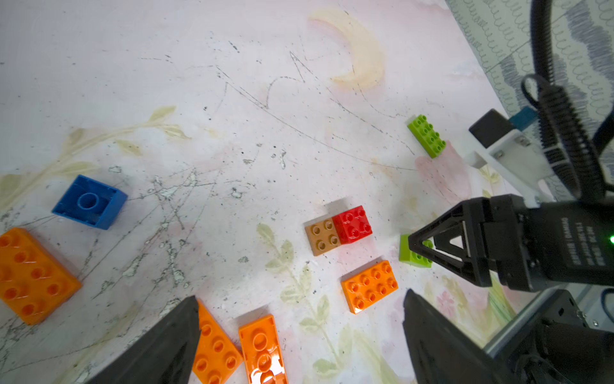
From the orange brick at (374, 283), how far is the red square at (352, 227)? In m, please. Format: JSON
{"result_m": 0.069}
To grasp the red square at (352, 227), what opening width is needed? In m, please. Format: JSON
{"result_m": 0.036}
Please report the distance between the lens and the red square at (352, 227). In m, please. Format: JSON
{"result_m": 0.230}
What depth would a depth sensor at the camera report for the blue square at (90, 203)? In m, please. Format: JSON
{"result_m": 0.179}
